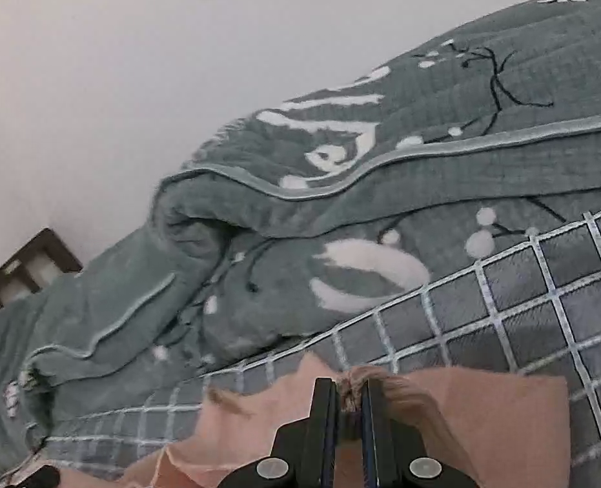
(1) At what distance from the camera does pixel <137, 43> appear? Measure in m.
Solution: Roughly 0.70 m
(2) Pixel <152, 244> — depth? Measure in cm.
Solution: Roughly 49 cm
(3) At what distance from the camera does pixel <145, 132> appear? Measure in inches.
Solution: Roughly 32 in
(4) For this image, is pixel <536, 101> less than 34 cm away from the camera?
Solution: Yes
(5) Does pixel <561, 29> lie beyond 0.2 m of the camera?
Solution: Yes
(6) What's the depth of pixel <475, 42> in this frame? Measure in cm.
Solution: Roughly 37 cm
